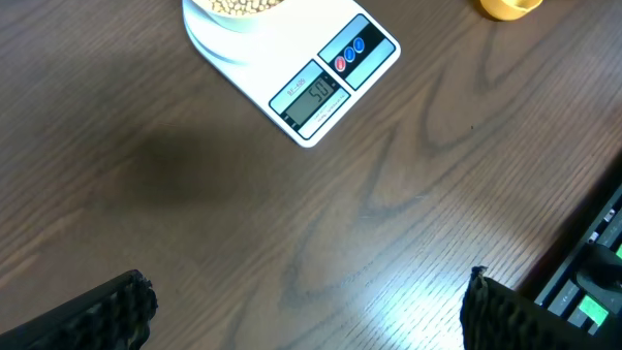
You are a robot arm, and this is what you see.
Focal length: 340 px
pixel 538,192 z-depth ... 347 millimetres
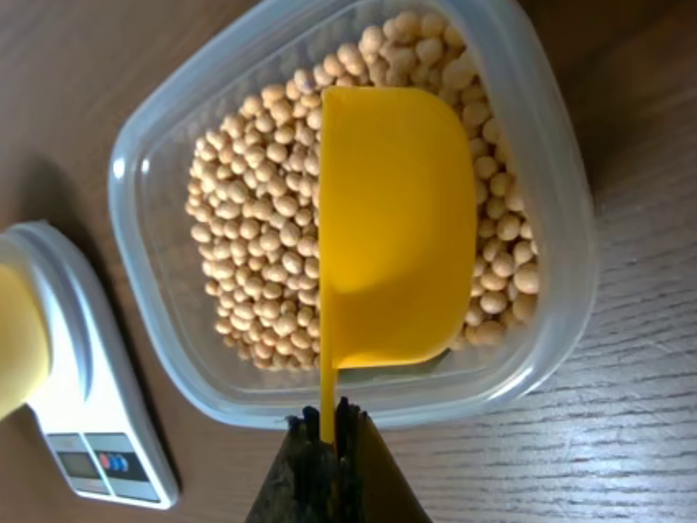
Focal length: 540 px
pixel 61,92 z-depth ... 340 millimetres
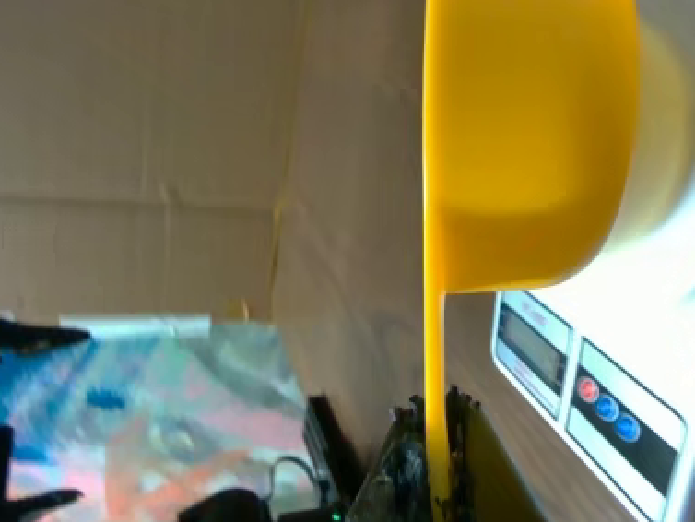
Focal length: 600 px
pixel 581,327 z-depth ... 273 millimetres
